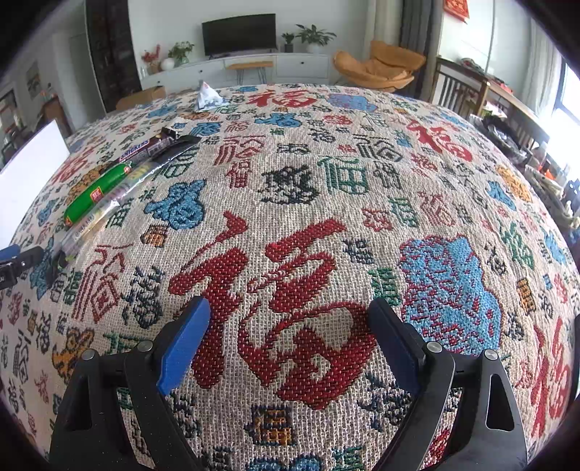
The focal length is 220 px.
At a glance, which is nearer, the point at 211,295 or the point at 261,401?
the point at 261,401

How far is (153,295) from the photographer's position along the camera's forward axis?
118 mm

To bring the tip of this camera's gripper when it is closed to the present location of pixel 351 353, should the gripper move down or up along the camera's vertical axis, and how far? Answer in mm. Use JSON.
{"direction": "down", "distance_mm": 21}

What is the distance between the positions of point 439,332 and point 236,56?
2.839m

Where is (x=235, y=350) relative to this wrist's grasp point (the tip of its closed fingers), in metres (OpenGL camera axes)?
(-0.027, -0.020, 0.028)

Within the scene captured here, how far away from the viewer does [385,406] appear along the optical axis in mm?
80

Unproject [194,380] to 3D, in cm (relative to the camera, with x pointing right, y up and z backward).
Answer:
(-4.7, -7.1, -9.0)

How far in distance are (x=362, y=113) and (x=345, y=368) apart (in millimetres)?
338

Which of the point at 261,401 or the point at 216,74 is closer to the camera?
the point at 261,401

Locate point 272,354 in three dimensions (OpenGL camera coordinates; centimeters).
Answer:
(-0.7, -5.7, -10.1)

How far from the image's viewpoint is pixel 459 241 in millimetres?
142

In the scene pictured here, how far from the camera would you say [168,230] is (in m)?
0.150

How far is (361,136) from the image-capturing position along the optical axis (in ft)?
0.781

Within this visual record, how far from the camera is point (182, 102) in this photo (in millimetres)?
358

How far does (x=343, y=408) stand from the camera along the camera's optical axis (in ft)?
0.269

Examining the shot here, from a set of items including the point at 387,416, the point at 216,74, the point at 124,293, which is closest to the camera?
the point at 387,416

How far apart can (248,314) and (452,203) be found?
0.665ft

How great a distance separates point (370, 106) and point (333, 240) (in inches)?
12.48

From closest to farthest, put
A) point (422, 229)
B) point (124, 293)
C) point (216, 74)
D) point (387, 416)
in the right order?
point (387, 416) < point (124, 293) < point (422, 229) < point (216, 74)

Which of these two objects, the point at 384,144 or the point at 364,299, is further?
the point at 384,144

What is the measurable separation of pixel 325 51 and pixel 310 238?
9.132 feet

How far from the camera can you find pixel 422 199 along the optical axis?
171 mm

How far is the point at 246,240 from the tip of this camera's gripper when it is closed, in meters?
0.048

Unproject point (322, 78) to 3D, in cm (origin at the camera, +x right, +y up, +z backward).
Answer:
(40.4, 184.8, -204.2)

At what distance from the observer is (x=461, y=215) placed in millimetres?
161

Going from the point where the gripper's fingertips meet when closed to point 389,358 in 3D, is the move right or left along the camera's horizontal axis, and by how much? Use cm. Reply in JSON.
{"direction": "right", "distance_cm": 4.3}

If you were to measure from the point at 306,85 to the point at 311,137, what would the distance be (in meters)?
0.273
